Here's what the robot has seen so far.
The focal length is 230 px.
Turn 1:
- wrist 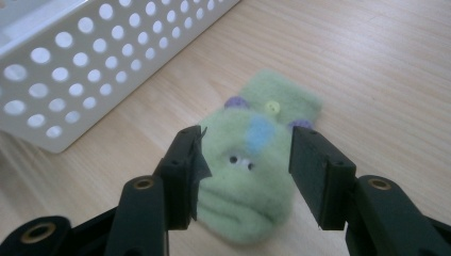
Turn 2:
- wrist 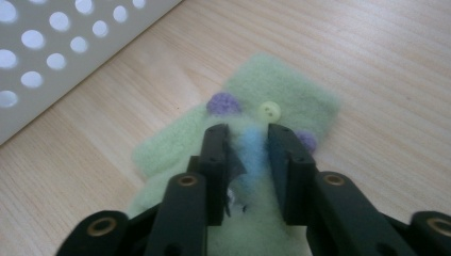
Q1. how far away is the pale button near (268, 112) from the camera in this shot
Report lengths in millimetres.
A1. 109 millimeters.

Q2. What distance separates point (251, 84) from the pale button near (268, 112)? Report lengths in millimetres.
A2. 24 millimeters.

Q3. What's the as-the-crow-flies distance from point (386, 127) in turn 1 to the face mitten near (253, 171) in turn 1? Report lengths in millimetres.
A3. 108 millimeters.

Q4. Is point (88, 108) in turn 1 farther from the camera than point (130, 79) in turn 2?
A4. Yep.

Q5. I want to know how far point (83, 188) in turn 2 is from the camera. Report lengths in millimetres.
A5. 117 millimeters.

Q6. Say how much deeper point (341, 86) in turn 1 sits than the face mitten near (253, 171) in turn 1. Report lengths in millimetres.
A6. 52 millimeters.

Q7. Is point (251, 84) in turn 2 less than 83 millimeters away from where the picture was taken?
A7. Nope.

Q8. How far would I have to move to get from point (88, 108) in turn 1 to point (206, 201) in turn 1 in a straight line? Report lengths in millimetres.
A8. 113 millimeters.

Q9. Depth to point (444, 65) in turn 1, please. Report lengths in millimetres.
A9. 188 millimeters.

